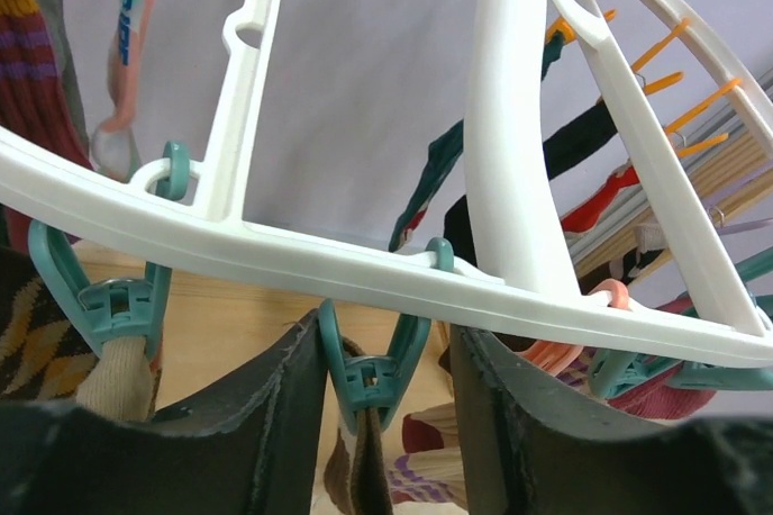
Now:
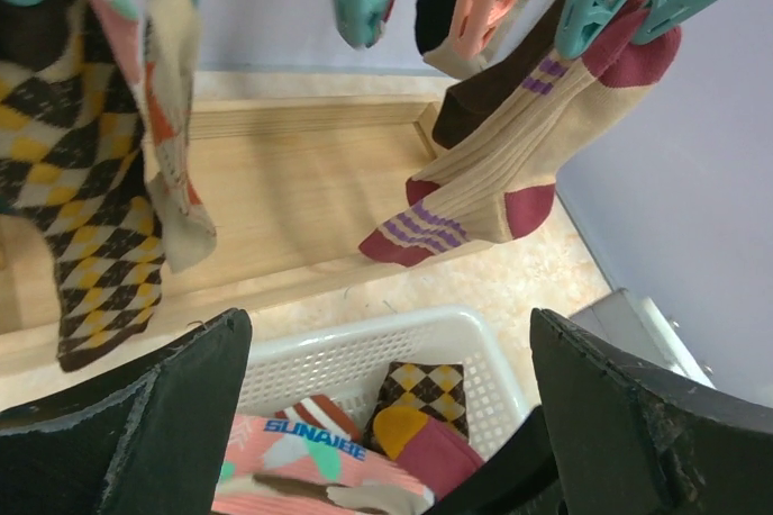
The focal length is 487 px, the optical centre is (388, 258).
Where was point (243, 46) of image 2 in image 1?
[285, 211]
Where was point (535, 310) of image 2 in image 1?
moved
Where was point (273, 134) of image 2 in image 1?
[288, 305]
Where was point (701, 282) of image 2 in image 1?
out of view
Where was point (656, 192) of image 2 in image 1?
hidden
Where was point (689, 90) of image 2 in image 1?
hidden
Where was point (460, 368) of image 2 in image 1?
out of view
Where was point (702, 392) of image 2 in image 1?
on the gripper
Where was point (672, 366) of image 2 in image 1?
moved
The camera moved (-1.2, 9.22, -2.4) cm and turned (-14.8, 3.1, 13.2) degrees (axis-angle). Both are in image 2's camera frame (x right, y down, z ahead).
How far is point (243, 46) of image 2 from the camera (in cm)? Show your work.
In image 1: (285, 211)
Lens distortion: small
Without the rotation = (285, 211) rotated by (14.8, -3.1, -13.2) degrees = (227, 108)
Shift in y = 108 - 46 = 62 px
Pixels from centre = 108 - 258 = -150 px
Depth = (focal length × move down - pixels from centre × move ahead) / shift = (487 × 9.22 - (-150) × (-2.4)) / 62 = (4490.14 - 360) / 62 = 4130.14 / 62 = 66.6 cm
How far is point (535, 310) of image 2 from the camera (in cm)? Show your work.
In image 1: it moved, so can't triangulate
Estimated depth ≈ 14.8 cm
